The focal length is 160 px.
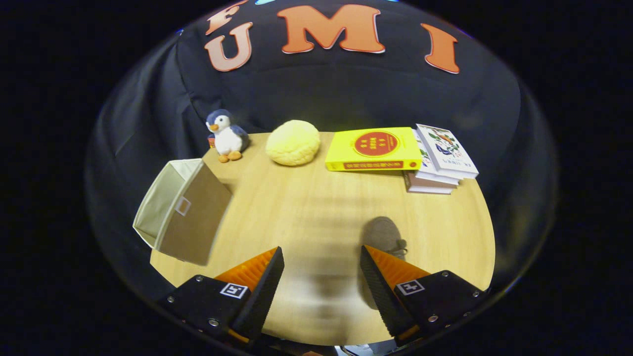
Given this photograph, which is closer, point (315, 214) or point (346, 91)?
point (315, 214)

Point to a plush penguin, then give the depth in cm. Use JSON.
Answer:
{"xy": [226, 135], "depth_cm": 48.4}

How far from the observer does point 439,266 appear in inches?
9.86

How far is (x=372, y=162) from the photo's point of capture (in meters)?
0.397

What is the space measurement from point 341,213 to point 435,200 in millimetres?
264

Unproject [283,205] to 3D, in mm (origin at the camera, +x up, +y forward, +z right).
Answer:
(-62, 406, -99)

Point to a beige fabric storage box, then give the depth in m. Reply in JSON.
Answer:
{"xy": [184, 211], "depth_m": 0.250}

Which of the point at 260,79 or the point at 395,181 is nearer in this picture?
the point at 395,181

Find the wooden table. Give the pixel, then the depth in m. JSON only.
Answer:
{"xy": [306, 207], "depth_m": 0.396}

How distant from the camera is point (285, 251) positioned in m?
0.323

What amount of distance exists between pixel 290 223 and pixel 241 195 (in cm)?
18.8

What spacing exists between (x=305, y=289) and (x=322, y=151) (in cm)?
45.3

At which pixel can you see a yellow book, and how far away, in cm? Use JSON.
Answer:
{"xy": [373, 149], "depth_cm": 41.7}

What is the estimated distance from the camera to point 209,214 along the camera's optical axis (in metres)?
0.337

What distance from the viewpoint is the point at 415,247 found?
0.969ft

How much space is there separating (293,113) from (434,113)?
585mm

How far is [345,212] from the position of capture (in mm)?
375

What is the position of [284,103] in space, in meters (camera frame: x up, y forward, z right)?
(0.399, 0.602, -0.158)

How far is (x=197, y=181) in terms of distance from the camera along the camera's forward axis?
292 millimetres

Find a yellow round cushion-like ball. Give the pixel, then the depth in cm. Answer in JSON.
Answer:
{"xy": [293, 142], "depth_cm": 41.9}

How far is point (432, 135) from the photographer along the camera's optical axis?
426 millimetres

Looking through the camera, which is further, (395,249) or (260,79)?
(260,79)
